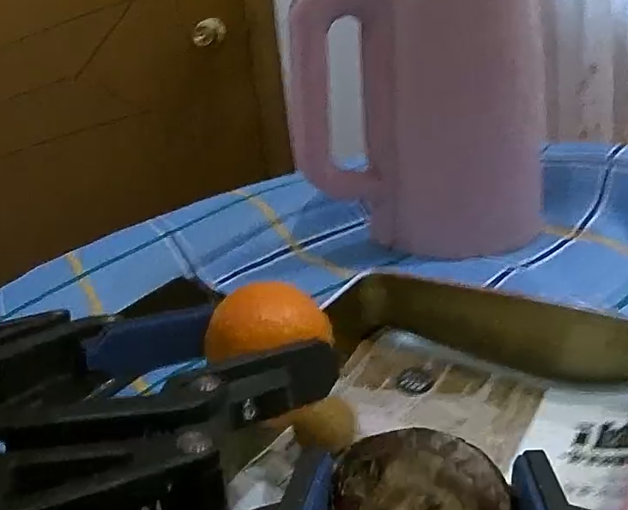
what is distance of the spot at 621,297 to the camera Approximately 279 millimeters
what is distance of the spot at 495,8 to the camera Approximately 298 millimeters
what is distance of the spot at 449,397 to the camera Approximately 230 millimeters
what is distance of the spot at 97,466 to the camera Approximately 84 millimeters
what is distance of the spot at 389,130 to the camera Approximately 358 millimeters
